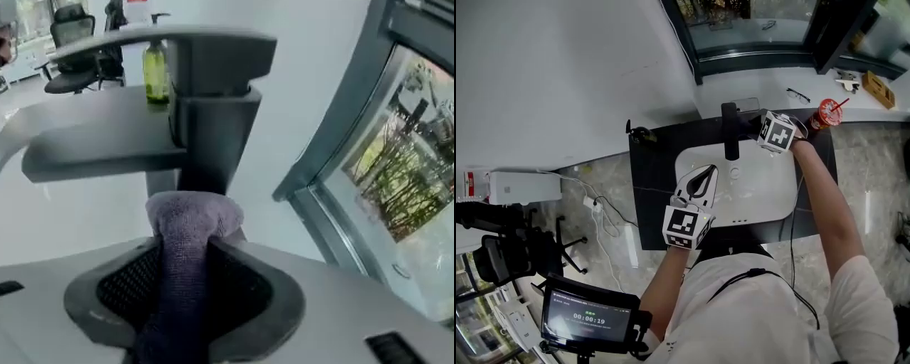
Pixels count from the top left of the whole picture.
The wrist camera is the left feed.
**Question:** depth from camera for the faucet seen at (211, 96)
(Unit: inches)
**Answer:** 2.8 inches.

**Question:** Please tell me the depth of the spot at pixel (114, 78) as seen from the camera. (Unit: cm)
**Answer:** 167.7 centimeters.

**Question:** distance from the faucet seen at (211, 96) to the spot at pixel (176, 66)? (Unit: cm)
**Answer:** 2.4 centimeters.

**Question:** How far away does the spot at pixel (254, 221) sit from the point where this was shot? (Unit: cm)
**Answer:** 58.3 centimeters.

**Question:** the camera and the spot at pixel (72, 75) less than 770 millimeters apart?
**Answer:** Nope.

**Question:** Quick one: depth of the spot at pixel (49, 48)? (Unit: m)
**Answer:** 1.402 meters.

